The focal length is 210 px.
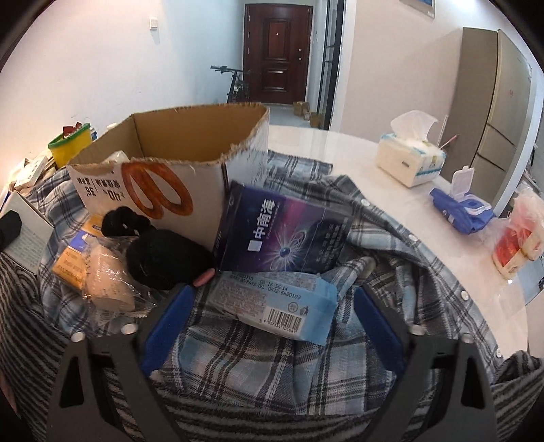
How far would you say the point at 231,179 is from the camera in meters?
0.120

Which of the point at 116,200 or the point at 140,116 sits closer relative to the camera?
the point at 116,200

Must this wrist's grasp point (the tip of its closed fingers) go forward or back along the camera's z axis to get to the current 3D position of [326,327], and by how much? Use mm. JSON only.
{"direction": "back", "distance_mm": 21}

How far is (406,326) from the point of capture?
2.57 inches

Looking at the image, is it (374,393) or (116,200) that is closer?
(374,393)

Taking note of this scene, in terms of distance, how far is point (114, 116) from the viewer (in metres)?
0.709

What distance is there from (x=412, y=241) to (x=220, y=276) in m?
0.206

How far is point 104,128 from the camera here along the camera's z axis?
0.667 meters

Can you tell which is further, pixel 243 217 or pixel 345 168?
pixel 345 168

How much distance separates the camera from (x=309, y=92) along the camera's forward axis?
305.6 centimetres

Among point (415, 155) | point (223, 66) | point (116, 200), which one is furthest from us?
point (223, 66)

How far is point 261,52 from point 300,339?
419.7cm

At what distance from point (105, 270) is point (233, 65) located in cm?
351.1

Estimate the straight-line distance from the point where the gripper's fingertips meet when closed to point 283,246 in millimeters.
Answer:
25

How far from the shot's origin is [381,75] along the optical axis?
1014 mm

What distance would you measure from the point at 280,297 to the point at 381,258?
3.96 inches

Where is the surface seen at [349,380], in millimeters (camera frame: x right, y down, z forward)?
(51, 100, 102)

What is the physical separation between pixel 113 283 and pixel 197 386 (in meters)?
0.088

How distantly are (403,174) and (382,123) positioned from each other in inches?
52.88

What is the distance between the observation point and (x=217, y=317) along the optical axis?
137 millimetres

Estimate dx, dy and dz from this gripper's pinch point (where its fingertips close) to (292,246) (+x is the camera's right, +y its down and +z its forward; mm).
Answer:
(13, -24, 5)

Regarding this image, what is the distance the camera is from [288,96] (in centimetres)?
341.0

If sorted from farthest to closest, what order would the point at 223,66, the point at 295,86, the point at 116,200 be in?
1. the point at 295,86
2. the point at 223,66
3. the point at 116,200

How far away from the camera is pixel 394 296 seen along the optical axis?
13.4cm

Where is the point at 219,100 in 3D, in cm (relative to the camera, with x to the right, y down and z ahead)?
(-65.8, -159.8, 224.3)

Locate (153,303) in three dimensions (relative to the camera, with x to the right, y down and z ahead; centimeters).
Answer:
(-8.1, 5.3, 12.1)

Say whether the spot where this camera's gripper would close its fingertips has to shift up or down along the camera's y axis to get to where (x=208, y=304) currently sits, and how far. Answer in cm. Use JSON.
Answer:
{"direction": "down", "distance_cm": 2.1}
